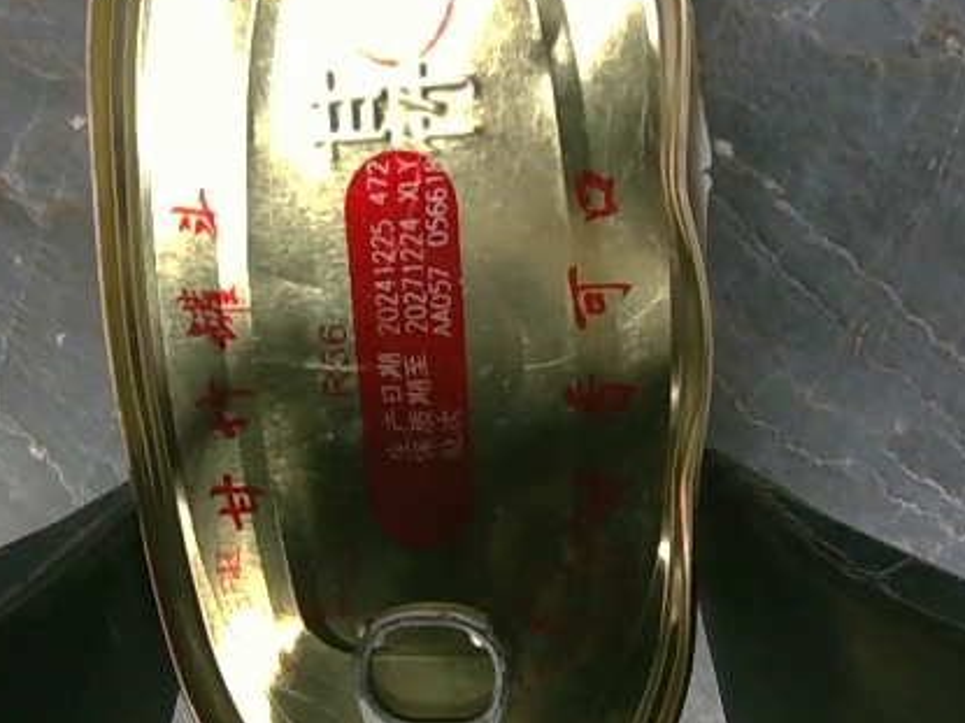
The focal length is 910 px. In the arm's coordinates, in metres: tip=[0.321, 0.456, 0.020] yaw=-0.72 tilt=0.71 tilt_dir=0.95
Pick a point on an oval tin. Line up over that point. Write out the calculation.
Oval tin: at (396, 124)
Going straight down, the gripper lands at: (444, 479)
Gap right in the picture: about -0.003 m
Gap up in the picture: about 0.053 m
Picture right, in the arm's axes = (cos(yaw), sin(yaw)) = (cos(-0.72), sin(-0.72)) = (0.752, -0.659)
Picture up, in the arm's axes = (-sin(yaw), cos(yaw)) = (0.659, 0.752)
Move = gap right * picture right + gap up * picture up = -0.003 * (0.752, -0.659) + 0.053 * (0.659, 0.752) = (0.033, 0.042) m
New position = tip + move = (0.321, 0.456) + (0.033, 0.042) = (0.354, 0.498) m
Distance to move = sqrt(0.033^2 + 0.042^2) = 0.053 m
Lined up before the move (within 0.02 m)? 0.053 >= 0.02, so no
